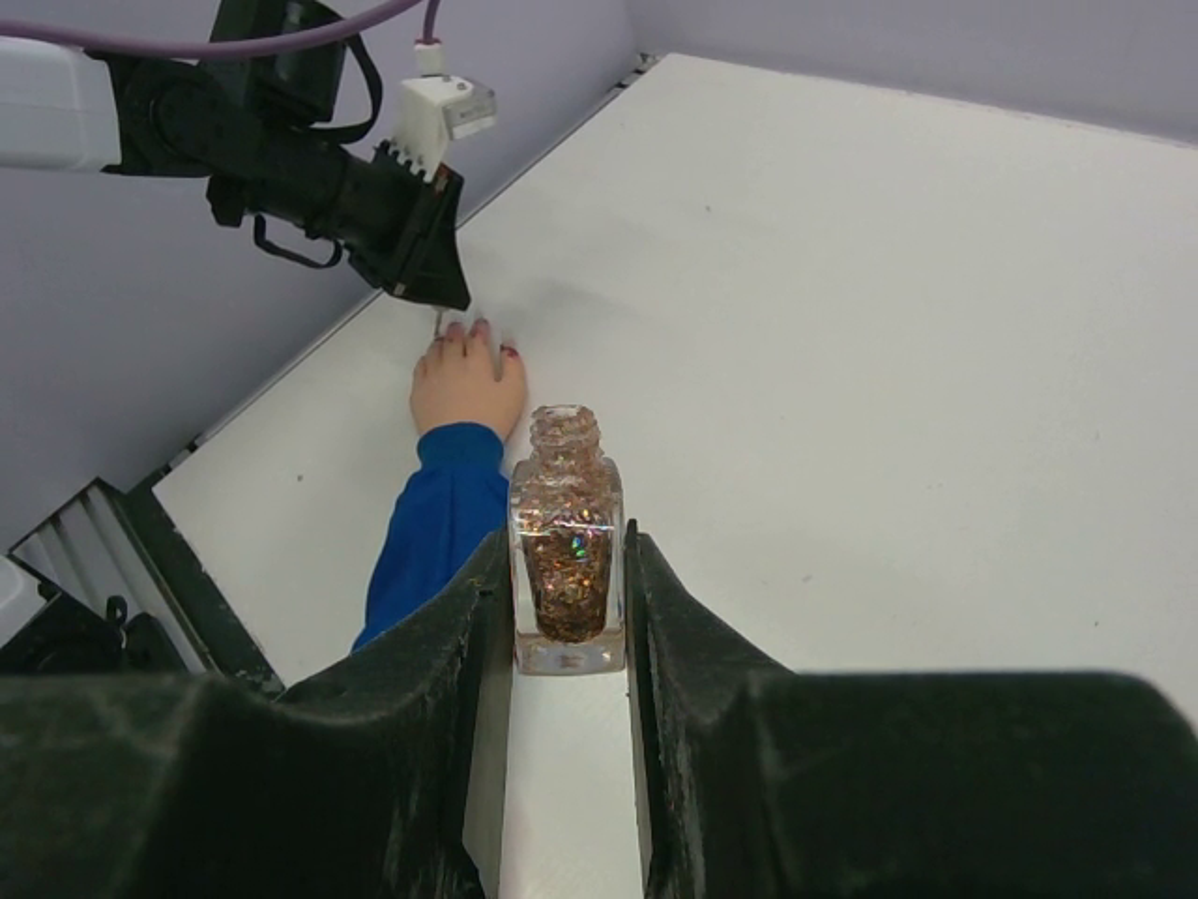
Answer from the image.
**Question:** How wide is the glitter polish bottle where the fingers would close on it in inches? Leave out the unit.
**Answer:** 0.7

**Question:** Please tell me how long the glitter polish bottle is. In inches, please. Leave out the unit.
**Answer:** 1.8

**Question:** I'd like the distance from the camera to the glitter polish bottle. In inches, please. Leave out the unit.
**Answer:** 4.9

